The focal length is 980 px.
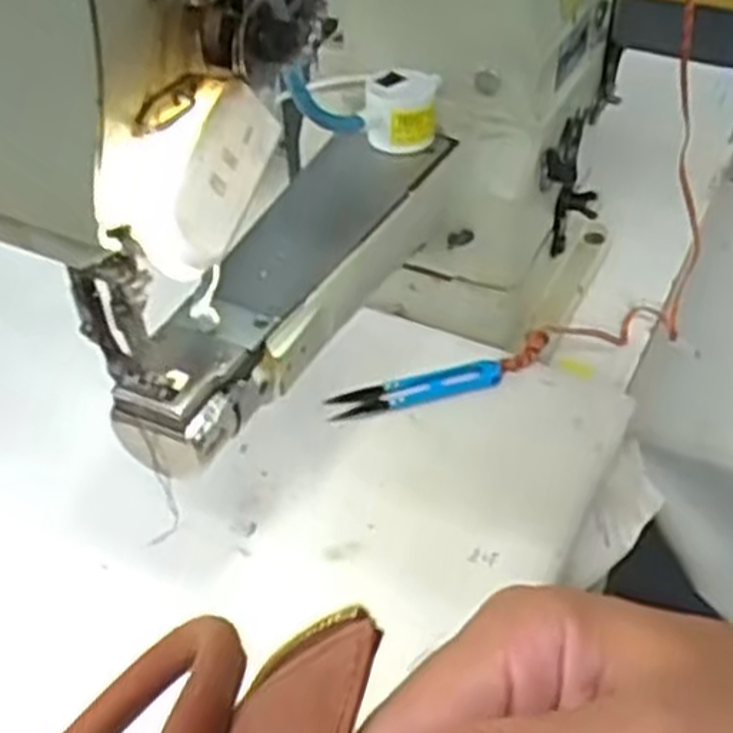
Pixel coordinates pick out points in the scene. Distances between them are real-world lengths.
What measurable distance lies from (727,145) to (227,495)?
53.8 cm

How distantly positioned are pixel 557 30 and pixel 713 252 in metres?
0.622

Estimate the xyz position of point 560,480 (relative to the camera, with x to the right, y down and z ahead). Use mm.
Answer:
(107, 63, 535)

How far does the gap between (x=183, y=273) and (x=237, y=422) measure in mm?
139

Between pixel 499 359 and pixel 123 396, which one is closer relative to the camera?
pixel 123 396

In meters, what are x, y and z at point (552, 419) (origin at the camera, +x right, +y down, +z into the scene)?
(0.105, 0.030, 0.552)

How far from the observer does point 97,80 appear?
0.264m

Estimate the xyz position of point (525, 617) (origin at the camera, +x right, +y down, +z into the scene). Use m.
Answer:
(0.035, 0.056, 0.217)

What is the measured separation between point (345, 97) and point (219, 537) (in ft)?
0.848

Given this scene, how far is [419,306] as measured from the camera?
61.9cm

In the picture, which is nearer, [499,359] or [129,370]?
[129,370]

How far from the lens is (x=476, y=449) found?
1.789ft

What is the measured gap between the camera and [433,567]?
0.495 m

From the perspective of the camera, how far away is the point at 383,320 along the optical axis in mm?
622

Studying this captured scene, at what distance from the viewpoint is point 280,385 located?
1.425 ft

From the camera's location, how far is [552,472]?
1.764 feet

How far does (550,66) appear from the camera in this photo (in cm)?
53.0

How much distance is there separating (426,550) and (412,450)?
0.066 m

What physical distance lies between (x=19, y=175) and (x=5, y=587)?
0.273 meters

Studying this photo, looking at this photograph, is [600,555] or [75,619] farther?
[600,555]

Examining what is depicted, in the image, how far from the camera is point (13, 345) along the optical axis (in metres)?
0.550

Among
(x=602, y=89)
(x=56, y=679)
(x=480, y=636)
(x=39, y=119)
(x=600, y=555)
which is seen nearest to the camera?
(x=480, y=636)

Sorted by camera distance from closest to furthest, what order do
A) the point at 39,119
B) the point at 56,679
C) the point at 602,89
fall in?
the point at 39,119 → the point at 56,679 → the point at 602,89
